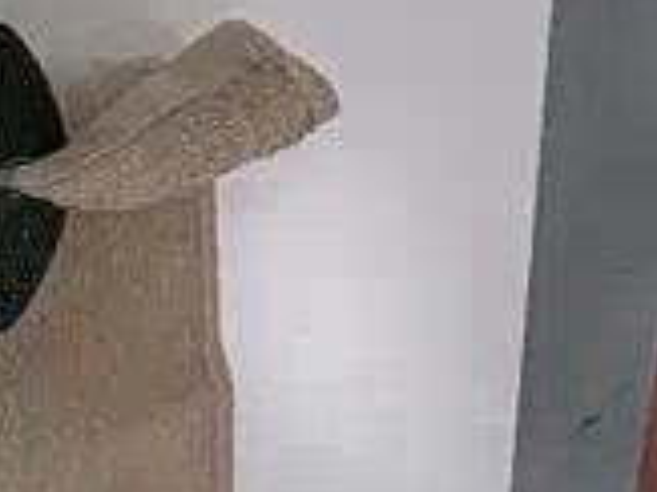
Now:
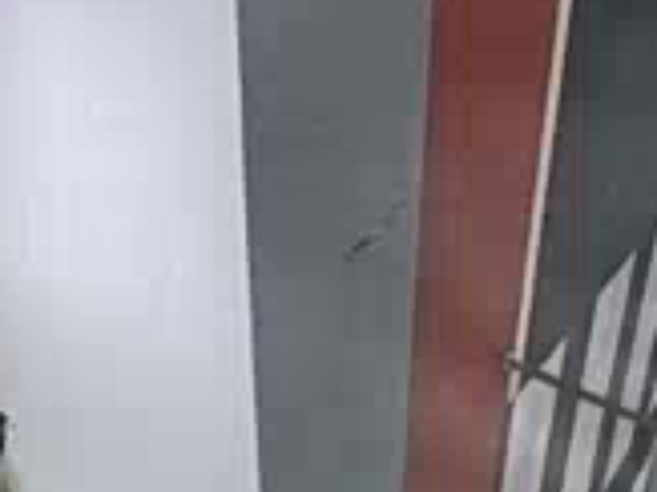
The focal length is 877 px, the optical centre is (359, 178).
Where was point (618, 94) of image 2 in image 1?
out of view
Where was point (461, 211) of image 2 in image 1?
out of view
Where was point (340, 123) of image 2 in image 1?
[578, 300]
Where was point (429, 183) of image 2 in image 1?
out of view
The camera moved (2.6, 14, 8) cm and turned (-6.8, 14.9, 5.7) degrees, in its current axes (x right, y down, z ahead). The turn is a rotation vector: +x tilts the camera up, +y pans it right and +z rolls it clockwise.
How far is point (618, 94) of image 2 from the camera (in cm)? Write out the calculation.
Match in image 1: out of view, so can't triangulate
Depth ≈ 381.4 cm
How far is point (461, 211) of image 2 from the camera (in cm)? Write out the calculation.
Match in image 1: out of view, so can't triangulate
Depth ≈ 274.7 cm
